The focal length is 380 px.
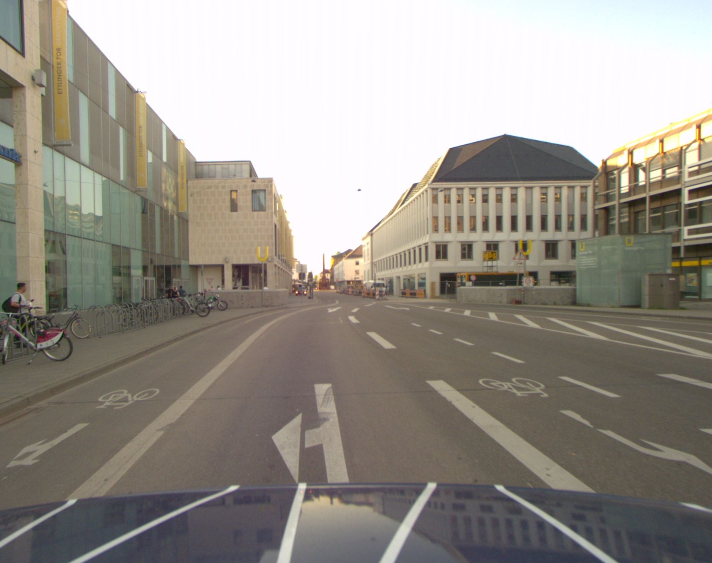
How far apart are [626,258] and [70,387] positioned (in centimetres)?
2634

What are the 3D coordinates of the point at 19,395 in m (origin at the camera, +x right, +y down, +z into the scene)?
(-5.08, 1.72, 5.06)

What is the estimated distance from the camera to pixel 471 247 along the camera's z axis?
52.7 m

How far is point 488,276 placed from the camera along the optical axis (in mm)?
39283

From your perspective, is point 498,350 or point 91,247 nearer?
point 498,350

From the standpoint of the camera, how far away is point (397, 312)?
65.2 ft

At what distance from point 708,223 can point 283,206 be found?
3853cm

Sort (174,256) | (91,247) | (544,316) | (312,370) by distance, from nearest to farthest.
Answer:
(312,370)
(544,316)
(91,247)
(174,256)

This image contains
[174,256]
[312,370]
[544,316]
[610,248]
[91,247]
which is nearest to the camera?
[312,370]

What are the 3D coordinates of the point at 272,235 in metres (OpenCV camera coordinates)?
(-9.94, -5.34, 43.39)

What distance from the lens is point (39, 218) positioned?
13.3m

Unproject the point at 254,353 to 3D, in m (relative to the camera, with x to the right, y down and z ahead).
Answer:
(-2.51, 1.74, 9.00)

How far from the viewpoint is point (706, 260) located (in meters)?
30.0

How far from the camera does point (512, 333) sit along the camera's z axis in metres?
11.7

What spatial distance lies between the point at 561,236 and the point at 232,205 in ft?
125

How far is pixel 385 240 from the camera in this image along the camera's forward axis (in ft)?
235

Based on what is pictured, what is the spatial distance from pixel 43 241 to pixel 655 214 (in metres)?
40.4

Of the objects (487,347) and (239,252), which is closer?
(487,347)

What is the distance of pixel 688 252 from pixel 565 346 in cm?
2833

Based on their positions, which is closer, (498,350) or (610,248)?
(498,350)

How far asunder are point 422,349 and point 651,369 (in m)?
3.94

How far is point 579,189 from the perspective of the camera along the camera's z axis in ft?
158

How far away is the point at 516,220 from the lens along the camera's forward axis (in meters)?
50.8
